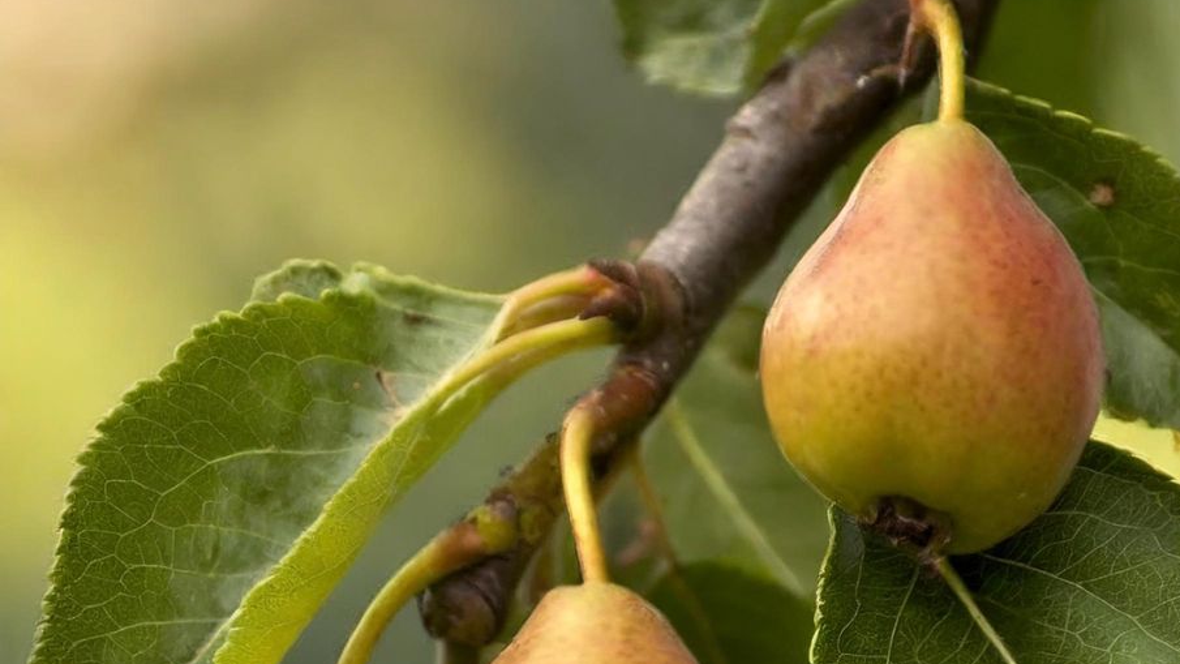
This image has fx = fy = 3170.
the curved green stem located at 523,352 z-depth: 411 millimetres
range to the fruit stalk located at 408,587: 413 millimetres
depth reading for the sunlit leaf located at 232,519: 403 millimetres
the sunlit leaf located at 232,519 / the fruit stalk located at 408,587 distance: 25 millimetres
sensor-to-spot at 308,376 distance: 409 millimetres
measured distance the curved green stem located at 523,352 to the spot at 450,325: 13 millimetres
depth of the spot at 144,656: 403 millimetres
